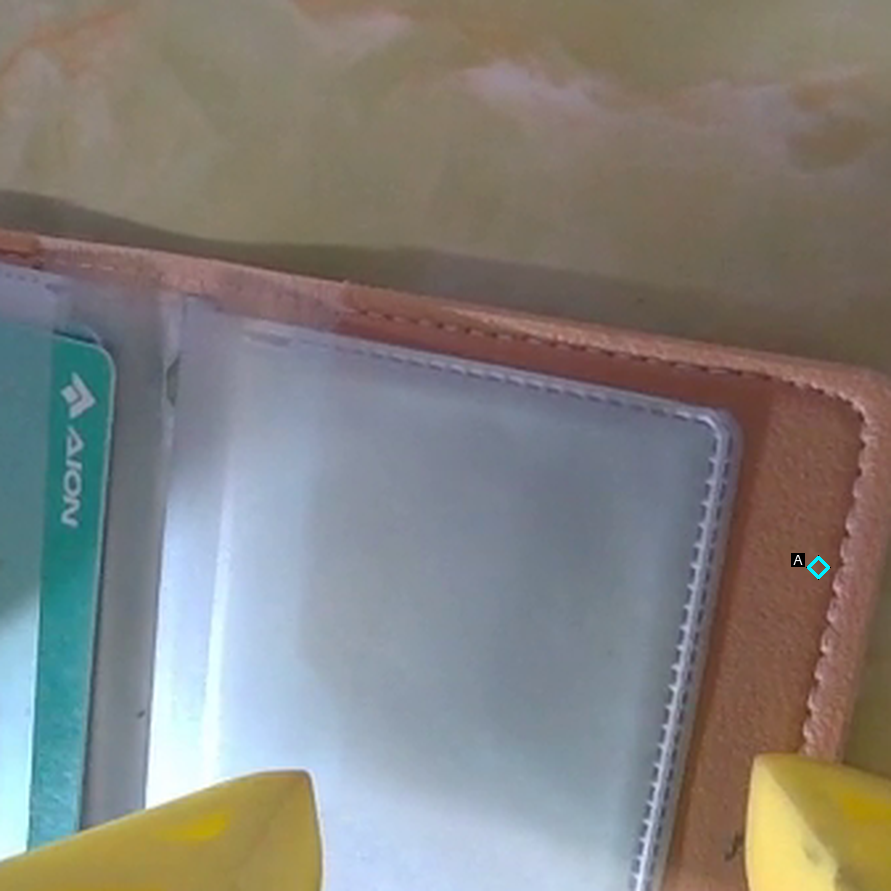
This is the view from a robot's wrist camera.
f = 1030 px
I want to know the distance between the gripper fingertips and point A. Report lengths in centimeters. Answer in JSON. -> {"result_cm": 3.6}
